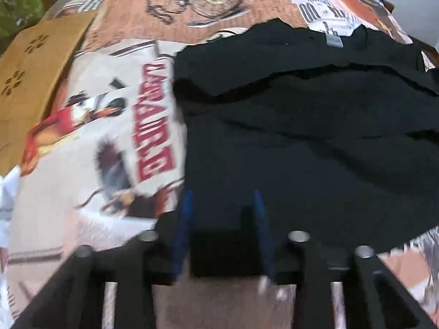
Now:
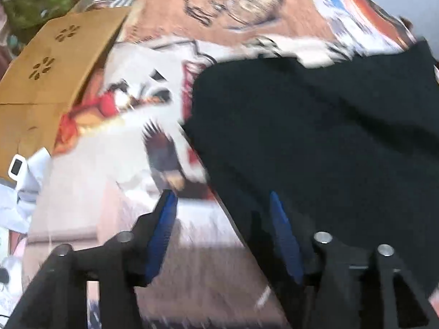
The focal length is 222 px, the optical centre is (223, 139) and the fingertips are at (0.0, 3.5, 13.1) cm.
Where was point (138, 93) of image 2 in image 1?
[94, 105]
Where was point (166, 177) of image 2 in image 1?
[116, 192]
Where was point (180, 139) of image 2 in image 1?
[132, 152]
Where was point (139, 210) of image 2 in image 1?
[96, 227]
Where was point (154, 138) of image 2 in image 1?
[105, 153]
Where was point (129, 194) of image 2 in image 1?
[87, 212]
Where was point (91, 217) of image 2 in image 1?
[56, 236]
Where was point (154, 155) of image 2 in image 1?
[105, 171]
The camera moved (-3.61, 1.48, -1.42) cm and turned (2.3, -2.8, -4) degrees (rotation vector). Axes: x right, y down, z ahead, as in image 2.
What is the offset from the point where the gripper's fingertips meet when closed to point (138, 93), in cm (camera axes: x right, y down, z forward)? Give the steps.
In image 1: (94, 105)
Lens distortion: too large to triangulate
Depth: about 26.5 cm
Right of the camera: about -10.9 cm
Down from the camera: about -6.0 cm
Offset = (right, down, depth) - fingertips = (-10.9, -6.0, 26.5) - (0.0, 3.5, 13.1) = (-10.9, -9.5, 13.4) cm
Between the fingers? no
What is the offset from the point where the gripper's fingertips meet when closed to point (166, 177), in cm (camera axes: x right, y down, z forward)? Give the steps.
In image 1: (116, 192)
Lens distortion: too large to triangulate
Depth: about 19.4 cm
Right of the camera: about -5.2 cm
Down from the camera: about 3.4 cm
Offset = (right, down, depth) - fingertips = (-5.2, 3.4, 19.4) - (0.0, 3.5, 13.1) = (-5.2, -0.1, 6.3) cm
Between the fingers? no
